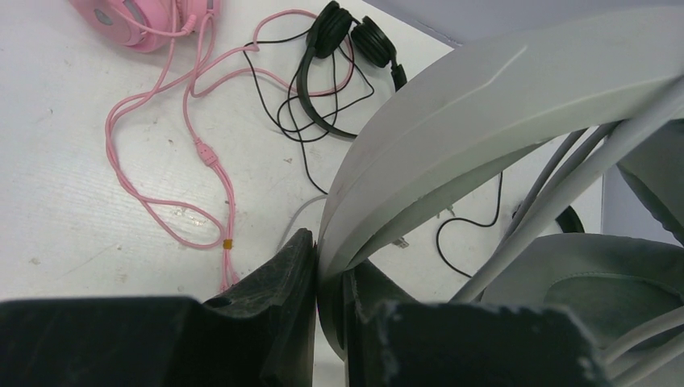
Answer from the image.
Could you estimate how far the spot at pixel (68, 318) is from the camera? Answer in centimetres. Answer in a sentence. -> The distance from the camera to the spot at pixel (68, 318) is 3.3 cm.
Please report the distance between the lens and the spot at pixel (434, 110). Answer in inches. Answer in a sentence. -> The estimated depth of the spot at pixel (434, 110) from the camera is 3.4 in.
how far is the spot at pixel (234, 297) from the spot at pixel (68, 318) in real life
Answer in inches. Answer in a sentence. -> The spot at pixel (68, 318) and the spot at pixel (234, 297) sit about 1.8 in from each other.
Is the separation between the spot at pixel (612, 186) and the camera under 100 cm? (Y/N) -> Y
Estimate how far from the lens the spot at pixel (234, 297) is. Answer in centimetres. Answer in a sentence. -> In this image, the depth of the spot at pixel (234, 297) is roughly 7.7 cm.
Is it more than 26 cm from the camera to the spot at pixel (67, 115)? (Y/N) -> Y
